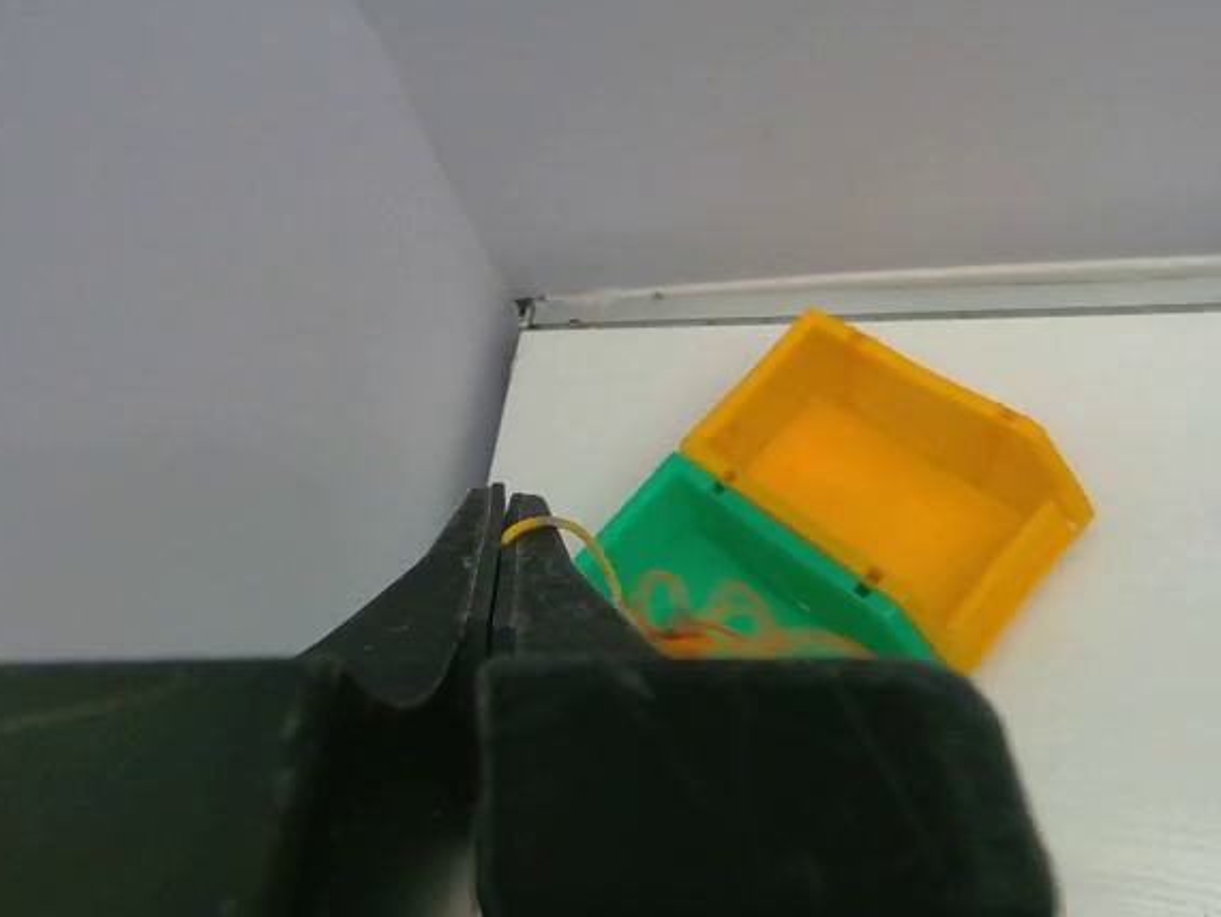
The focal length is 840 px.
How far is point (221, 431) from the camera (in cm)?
36.3
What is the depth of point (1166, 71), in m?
0.43
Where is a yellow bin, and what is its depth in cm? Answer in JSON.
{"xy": [928, 487], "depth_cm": 49.3}
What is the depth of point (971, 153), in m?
0.49
